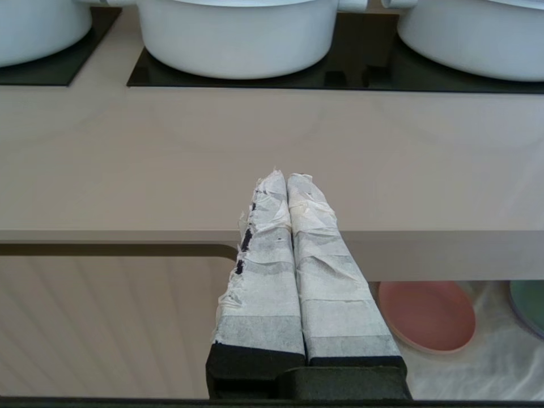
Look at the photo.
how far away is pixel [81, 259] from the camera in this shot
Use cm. 34.5 cm.
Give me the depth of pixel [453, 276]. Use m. 0.411 m.
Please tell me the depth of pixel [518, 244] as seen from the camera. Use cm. 37.6 cm.
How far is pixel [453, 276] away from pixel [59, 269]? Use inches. 16.4 in.
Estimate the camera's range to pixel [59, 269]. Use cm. 35.3 cm.
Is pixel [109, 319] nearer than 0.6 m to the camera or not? Yes.
